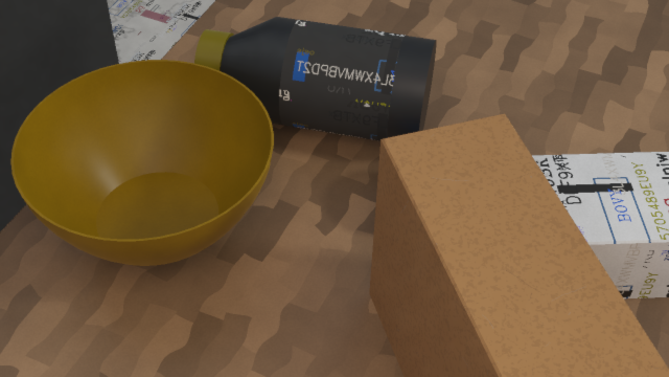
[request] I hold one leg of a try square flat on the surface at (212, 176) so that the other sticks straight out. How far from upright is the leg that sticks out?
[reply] roughly 49°
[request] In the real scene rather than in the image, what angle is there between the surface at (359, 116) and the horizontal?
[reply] roughly 86°
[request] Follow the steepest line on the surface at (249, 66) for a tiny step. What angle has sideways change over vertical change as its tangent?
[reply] roughly 34°
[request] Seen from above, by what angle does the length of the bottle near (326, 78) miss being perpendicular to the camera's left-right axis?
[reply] roughly 79°
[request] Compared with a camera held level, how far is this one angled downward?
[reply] roughly 47°
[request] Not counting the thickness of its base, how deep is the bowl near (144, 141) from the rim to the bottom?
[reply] roughly 47mm
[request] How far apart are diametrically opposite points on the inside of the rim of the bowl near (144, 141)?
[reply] roughly 107mm
